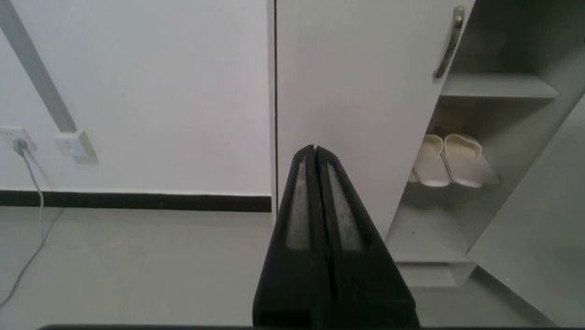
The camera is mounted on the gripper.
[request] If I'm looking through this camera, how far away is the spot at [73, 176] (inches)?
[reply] 36.1in
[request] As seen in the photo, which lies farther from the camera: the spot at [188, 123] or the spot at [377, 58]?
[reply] the spot at [188, 123]
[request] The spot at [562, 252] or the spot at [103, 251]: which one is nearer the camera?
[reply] the spot at [562, 252]
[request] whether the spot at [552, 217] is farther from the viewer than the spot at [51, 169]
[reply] nope
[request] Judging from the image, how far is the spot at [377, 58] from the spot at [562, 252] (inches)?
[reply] 20.5in
